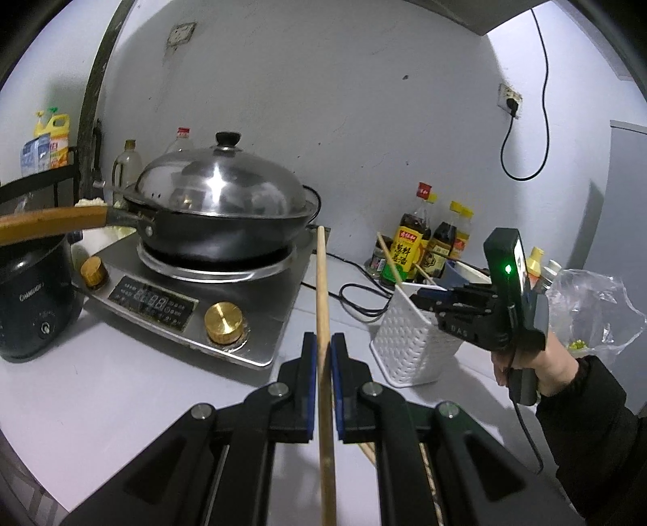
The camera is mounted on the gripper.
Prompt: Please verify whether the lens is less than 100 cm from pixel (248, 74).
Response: Yes

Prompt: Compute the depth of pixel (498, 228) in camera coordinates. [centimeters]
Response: 20.3 cm

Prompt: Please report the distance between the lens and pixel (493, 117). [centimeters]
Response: 47.0 cm

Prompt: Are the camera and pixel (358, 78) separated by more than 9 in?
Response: Yes

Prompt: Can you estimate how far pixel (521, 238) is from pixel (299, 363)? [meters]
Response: 0.867 m

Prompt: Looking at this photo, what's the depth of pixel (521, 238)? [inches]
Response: 24.3 in

